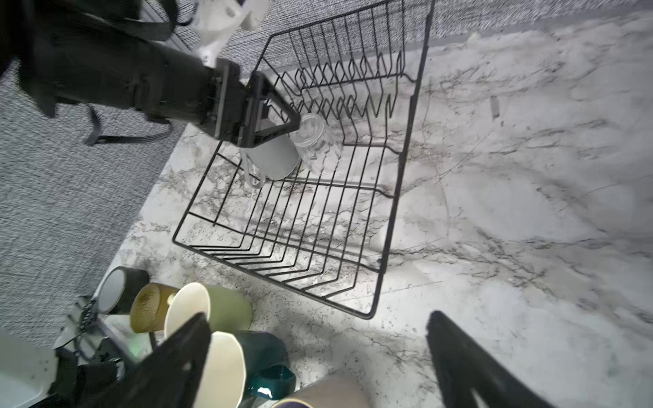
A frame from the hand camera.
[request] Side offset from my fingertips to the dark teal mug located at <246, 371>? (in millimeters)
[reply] The side-to-side move that centers the gripper on the dark teal mug located at <246, 371> is 77 mm to the left.
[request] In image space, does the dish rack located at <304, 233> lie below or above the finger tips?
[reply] The dish rack located at <304, 233> appears above the finger tips in the 2D image.
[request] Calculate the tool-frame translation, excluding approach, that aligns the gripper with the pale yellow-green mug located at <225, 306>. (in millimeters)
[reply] The alignment correction needed for the pale yellow-green mug located at <225, 306> in the end effector's frame is 137 mm to the left and 194 mm down.
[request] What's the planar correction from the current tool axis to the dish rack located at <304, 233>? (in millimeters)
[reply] The in-plane displacement from the gripper axis to the dish rack located at <304, 233> amounts to 27 mm to the left and 148 mm down.
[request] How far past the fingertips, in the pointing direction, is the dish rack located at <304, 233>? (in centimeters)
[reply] Ignoring sideways offset, the dish rack located at <304, 233> is ahead of the fingertips along the gripper's pointing direction by 27.8 cm.
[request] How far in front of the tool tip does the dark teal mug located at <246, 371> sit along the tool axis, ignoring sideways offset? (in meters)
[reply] The gripper's remaining advance to be level with the dark teal mug located at <246, 371> is 0.076 m.
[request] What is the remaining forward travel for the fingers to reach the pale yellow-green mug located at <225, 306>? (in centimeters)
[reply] To be level with the pale yellow-green mug located at <225, 306>, the gripper must still advance 16.9 cm.
